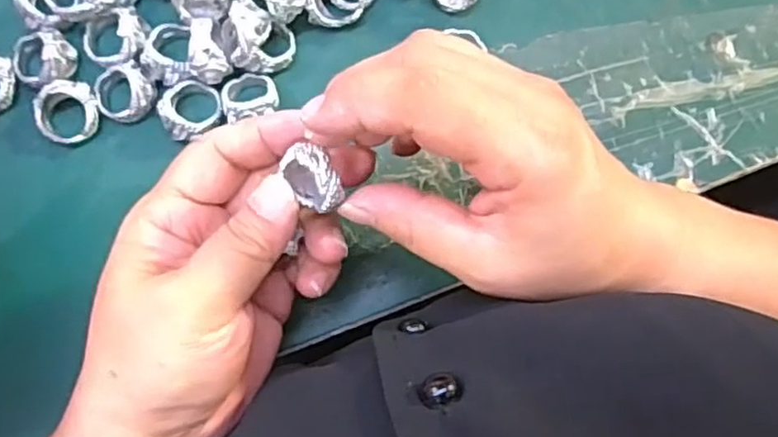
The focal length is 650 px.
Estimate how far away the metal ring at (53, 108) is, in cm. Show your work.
Edges: (33, 112), (99, 112)
Actual size ≈ 3.0 cm
Size in the image = 99 − 33 = 66 px
Distance = focal length × actual size / size in the image = 650 × 3.0 / 66 = 29.5 cm
